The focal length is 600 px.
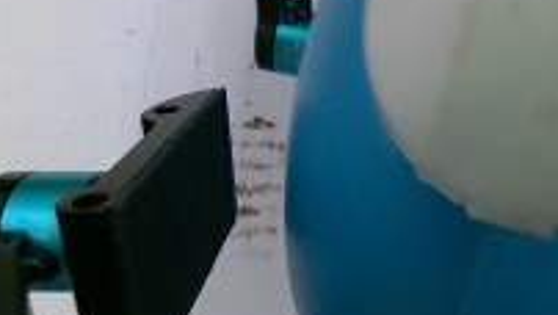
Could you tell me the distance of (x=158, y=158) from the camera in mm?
87

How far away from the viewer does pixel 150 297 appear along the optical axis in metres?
0.084

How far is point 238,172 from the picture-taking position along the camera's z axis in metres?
0.330

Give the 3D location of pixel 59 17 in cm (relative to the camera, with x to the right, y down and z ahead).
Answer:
(-11.7, -7.7, 35.0)

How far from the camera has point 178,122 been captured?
0.316 feet

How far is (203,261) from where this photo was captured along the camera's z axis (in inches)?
3.96

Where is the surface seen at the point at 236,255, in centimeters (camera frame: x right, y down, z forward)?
(-2.0, 5.1, 32.9)

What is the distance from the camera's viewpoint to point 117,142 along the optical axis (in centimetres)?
34.3

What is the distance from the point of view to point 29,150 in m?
0.355

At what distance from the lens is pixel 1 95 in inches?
14.09

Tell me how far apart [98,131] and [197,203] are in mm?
261

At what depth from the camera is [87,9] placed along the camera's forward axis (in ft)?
1.138

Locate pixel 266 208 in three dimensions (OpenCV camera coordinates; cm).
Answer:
(-0.5, 2.6, 32.6)

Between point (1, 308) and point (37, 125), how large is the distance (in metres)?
0.305
